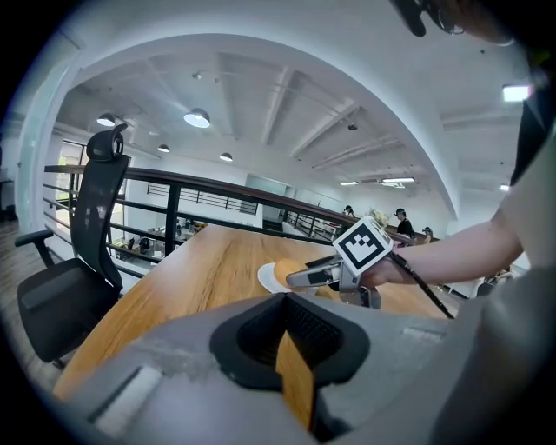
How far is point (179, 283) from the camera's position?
0.21 m

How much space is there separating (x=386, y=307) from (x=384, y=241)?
274 mm

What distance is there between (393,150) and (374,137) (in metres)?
0.70

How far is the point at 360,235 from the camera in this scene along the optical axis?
18.5 cm

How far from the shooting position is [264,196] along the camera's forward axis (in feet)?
2.46

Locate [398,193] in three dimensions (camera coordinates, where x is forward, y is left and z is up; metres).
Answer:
(4.020, -4.610, 1.264)

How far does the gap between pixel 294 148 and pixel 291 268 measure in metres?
6.00

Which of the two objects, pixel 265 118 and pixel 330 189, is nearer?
pixel 265 118

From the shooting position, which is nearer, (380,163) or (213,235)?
(213,235)

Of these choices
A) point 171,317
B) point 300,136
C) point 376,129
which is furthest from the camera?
point 300,136

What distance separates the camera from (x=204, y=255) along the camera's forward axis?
336 millimetres

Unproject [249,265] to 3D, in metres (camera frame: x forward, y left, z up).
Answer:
(0.360, 0.086, -0.114)

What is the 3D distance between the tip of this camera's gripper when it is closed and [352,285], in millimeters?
136

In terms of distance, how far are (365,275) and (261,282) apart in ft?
0.70

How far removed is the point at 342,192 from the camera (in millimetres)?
6435

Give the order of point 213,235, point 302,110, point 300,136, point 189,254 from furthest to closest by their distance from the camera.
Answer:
1. point 300,136
2. point 302,110
3. point 213,235
4. point 189,254

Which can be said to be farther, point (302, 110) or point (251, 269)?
point (302, 110)

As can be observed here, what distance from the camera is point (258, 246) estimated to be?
525 mm

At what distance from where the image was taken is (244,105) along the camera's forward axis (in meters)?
2.98

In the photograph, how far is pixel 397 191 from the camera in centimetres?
405.6

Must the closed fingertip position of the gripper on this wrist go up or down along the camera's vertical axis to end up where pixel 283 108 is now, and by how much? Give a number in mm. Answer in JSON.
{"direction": "up", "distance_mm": 3372}

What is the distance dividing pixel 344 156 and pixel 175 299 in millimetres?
5459

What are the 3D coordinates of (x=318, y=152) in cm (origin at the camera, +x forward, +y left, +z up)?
(485.6, -156.7, 300.5)

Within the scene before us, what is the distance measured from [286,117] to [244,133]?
80.27 inches

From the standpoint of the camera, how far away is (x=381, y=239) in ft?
0.55

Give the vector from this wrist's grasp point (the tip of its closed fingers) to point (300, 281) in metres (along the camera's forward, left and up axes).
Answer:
(0.131, -0.031, -0.054)

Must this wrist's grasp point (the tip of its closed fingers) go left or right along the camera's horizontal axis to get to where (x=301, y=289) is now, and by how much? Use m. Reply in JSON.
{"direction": "right", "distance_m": 0.037}
